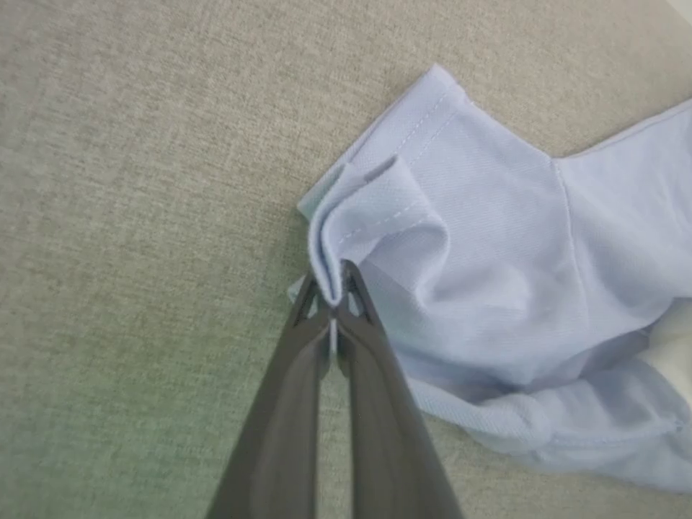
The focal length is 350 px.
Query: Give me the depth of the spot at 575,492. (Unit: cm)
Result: around 16.1 cm
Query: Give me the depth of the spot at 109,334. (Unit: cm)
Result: around 9.2 cm
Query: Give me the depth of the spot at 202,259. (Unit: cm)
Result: around 10.3 cm
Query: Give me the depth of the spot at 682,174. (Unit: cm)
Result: around 21.5 cm
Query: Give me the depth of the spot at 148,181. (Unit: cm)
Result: around 9.8 cm
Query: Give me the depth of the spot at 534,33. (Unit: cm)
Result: around 18.0 cm
